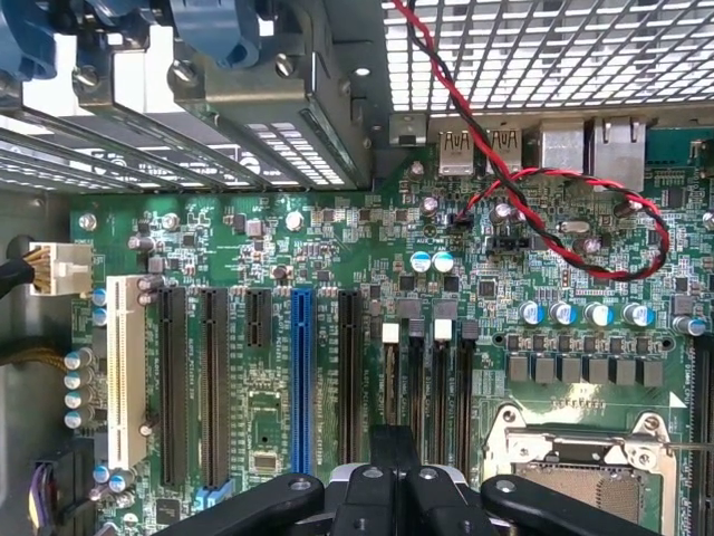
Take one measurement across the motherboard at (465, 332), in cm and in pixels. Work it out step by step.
True size: about 27.3 cm
Edge pixels: (73, 332), (702, 332)
Size in pixels = 702 - 73 = 629 px
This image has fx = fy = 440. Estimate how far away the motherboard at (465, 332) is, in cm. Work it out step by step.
Distance from the camera = focal length * true size / size in pixels = 440 * 27.3 / 629 = 19.1 cm
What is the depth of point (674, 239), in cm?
17.7
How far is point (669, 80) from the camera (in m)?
0.124
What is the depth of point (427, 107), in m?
0.150
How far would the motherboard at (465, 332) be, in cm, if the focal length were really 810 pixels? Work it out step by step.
Distance from the camera = focal length * true size / size in pixels = 810 * 27.3 / 629 = 35.2 cm
